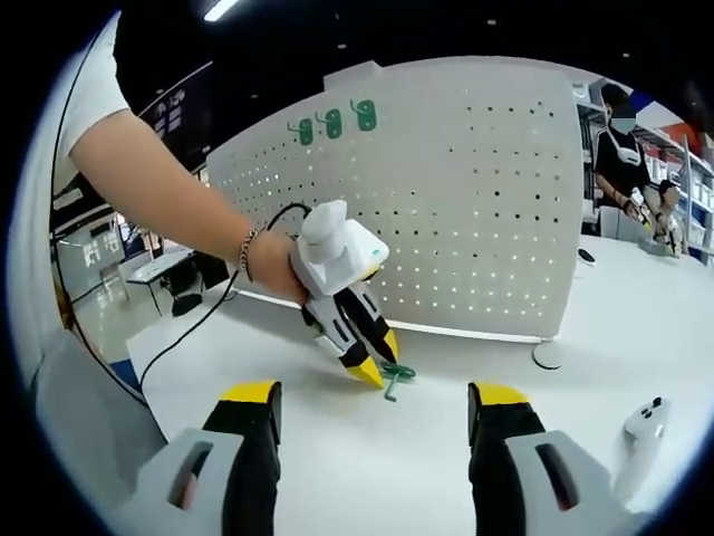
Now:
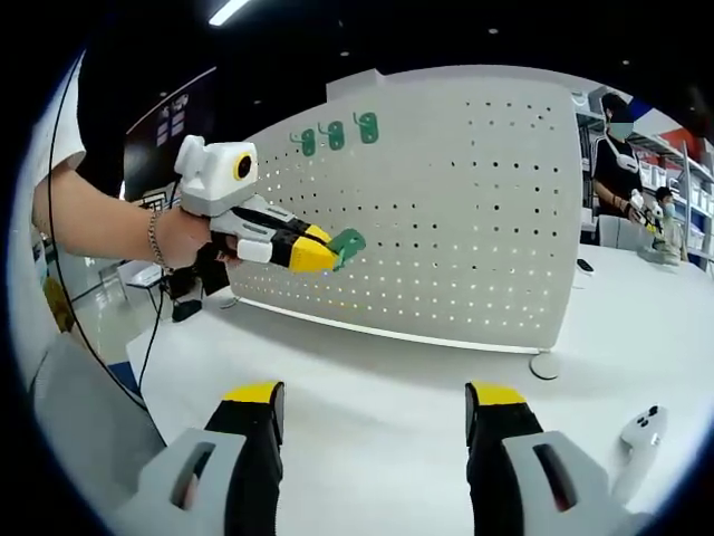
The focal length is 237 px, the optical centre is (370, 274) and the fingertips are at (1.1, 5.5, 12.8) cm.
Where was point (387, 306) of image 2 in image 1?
[388, 295]
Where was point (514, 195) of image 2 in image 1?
[515, 181]
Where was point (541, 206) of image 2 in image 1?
[542, 192]
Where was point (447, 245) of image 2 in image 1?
[448, 231]
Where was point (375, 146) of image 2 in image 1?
[373, 134]
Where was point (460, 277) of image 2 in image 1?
[460, 264]
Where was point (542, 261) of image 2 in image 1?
[544, 248]
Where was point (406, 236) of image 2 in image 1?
[406, 223]
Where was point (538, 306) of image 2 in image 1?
[540, 294]
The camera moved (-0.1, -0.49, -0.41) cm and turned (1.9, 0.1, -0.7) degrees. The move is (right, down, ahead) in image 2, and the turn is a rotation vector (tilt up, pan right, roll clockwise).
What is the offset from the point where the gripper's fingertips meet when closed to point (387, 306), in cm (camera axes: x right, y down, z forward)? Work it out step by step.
Match in image 1: (388, 295)
Lens distortion: small
Corrected for the turn = (388, 295) rotated by (-1.9, -0.1, 0.7) degrees = (387, 303)
Shift in y = 303 - 306 = -3 px, too small to triangulate
Depth by eye ≈ 36.1 cm
Right of the camera ≈ 2.7 cm
Down from the camera ≈ 5.0 cm
From the fingertips = (right, down, depth) - fingertips = (2.7, 5.0, 36.1) - (1.1, 5.5, 12.8) = (1.6, -0.5, 23.3) cm
Between the fingers? no
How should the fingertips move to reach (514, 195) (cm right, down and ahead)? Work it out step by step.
Match in image 1: (515, 181)
Lens distortion: too large to triangulate
Depth by eye ≈ 22.7 cm
Right of the camera ≈ 16.8 cm
Down from the camera ≈ -9.1 cm
From the fingertips = (right, down, depth) - fingertips = (16.8, -9.1, 22.7) - (1.1, 5.5, 12.8) = (15.7, -14.6, 9.9) cm
Between the fingers? no
